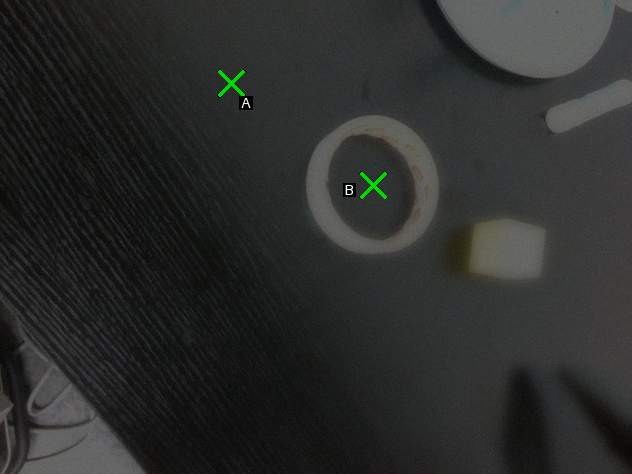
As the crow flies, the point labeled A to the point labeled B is 0.129 m.
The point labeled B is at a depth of 0.455 m.
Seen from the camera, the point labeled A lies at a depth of 0.417 m.
